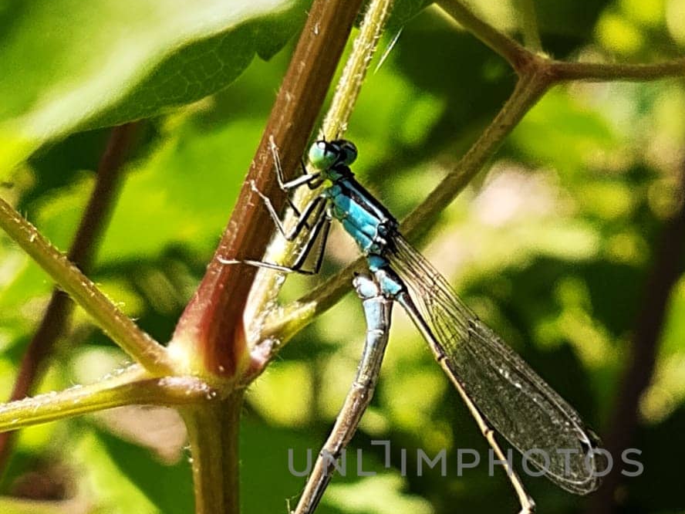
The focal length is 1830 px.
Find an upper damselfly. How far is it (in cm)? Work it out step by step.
Pixel: (442, 333)
Edges: (271, 143), (531, 511)
Size in pixels = sqrt((531 - 271)**2 + (511 - 143)**2) = 451 px
Actual size ~ 2.5 cm
Depth = focal length * actual size / size in pixels = 1830 * 2.5 / 451 = 10.1 cm
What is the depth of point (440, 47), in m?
0.115
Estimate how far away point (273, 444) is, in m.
0.094
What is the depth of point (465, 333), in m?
0.104
